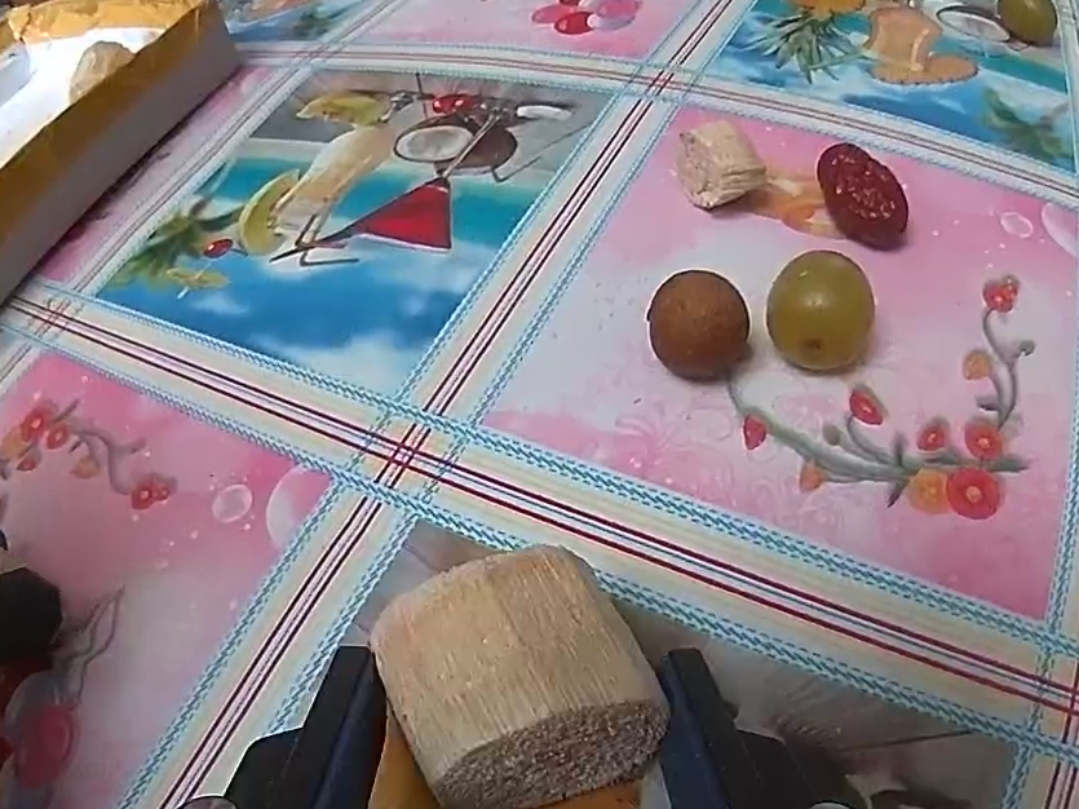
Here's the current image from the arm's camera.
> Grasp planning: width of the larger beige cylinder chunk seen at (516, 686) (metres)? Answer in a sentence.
From the image, the width of the larger beige cylinder chunk seen at (516, 686) is estimated at 0.035m.
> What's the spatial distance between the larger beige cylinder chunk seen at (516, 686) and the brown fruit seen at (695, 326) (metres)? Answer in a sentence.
The vector from the larger beige cylinder chunk seen at (516, 686) to the brown fruit seen at (695, 326) has a length of 0.083m.
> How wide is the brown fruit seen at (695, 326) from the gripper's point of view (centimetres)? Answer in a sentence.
The brown fruit seen at (695, 326) has a width of 2.0cm.
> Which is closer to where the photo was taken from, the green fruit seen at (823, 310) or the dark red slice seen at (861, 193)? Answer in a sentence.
Depth-wise, of the green fruit seen at (823, 310) and the dark red slice seen at (861, 193), the nearer is the green fruit.
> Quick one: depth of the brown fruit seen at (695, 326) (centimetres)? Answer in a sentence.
The brown fruit seen at (695, 326) is at a depth of 15.1cm.
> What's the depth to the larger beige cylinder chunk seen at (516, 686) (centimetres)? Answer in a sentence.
The depth of the larger beige cylinder chunk seen at (516, 686) is 10.0cm.
